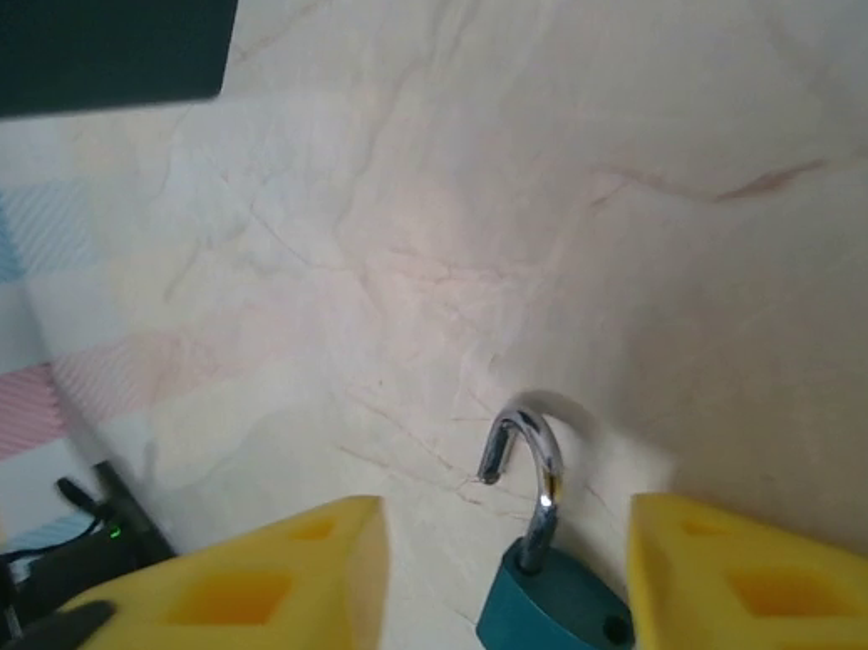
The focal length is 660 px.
How far is the metal hasp at (x=520, y=419) from the fingertips, broken down into sideways, up-down and forward-back in m? Reply in plain English.
Answer:
0.002 meters to the right, 0.005 meters up and 0.018 meters forward, gripper frame.
Fingertips to the padlock: how far in m? Answer in a sentence.
Answer:
The gap is 0.023 meters.
